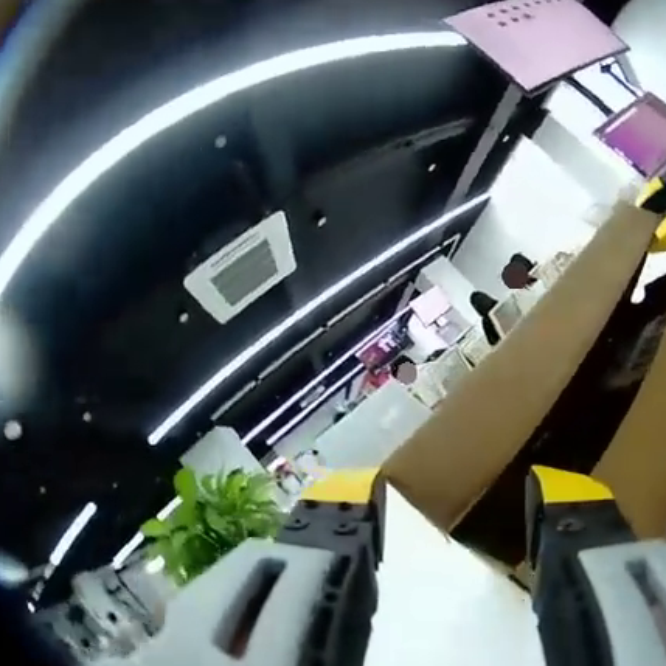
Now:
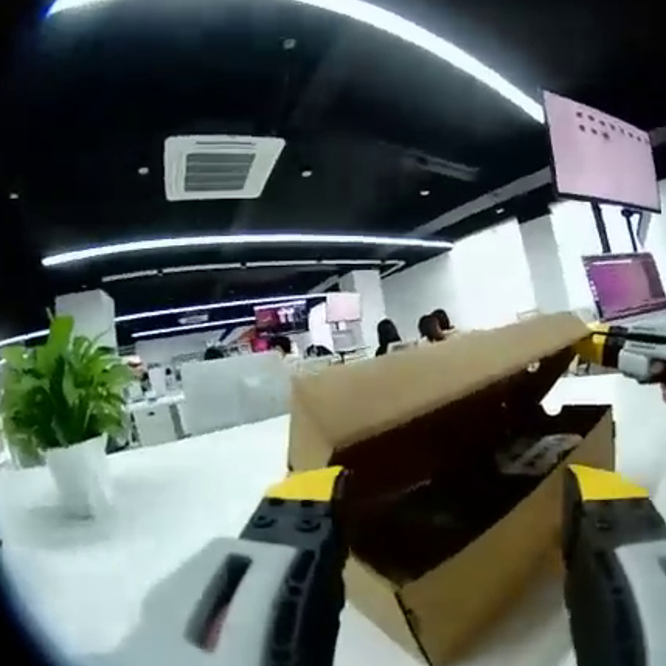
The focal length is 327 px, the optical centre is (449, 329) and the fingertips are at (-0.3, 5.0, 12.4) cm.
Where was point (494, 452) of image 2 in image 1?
[603, 375]
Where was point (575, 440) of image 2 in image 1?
out of view
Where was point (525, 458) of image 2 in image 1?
[630, 362]
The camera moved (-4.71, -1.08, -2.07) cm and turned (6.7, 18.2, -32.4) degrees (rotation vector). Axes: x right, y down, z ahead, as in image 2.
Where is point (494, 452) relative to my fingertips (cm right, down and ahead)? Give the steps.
Match in image 1: (603, 375)
Lens distortion: too large to triangulate
Estimated depth: about 33.7 cm
Right of the camera: about 4.9 cm
Down from the camera: about 13.4 cm
Offset = (right, down, depth) - fingertips = (4.9, 13.4, 33.7) - (-0.3, 5.0, 12.4) = (5.2, 8.4, 21.3) cm
Between the fingers? no
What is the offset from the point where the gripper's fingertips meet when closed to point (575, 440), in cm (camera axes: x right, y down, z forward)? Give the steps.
Match in image 1: out of view, so can't triangulate
Estimated depth: about 32.1 cm
Right of the camera: about 13.6 cm
Down from the camera: about 11.9 cm
Offset = (right, down, depth) - fingertips = (13.6, 11.9, 32.1) - (-0.3, 5.0, 12.4) = (13.9, 6.9, 19.7) cm
Between the fingers? no
